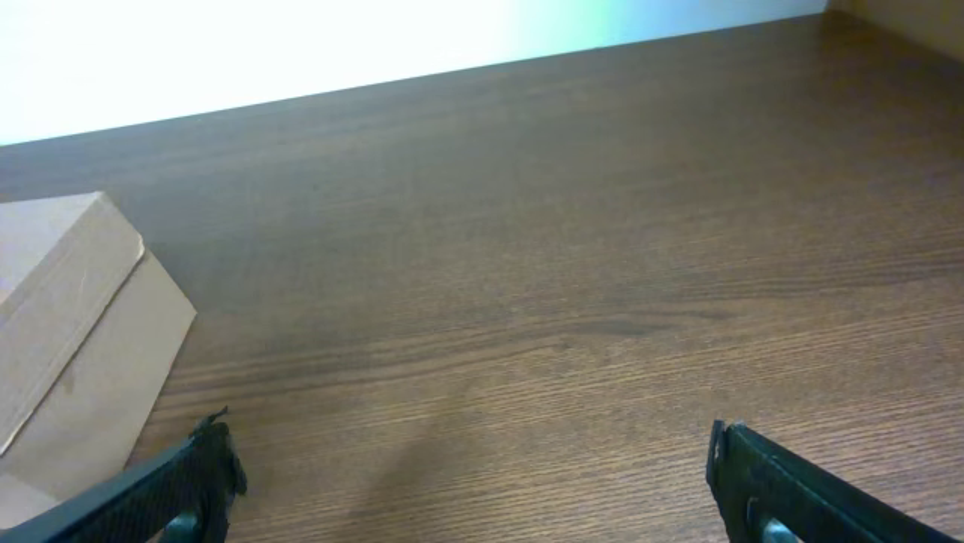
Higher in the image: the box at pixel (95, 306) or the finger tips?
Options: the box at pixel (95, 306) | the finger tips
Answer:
the box at pixel (95, 306)
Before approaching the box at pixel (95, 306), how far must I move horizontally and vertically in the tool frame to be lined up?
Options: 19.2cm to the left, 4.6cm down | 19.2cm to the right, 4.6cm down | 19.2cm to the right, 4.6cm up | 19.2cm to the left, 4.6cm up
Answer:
19.2cm to the left, 4.6cm down
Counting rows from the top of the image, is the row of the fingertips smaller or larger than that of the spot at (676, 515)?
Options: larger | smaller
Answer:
smaller
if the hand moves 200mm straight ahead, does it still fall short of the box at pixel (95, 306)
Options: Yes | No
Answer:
No
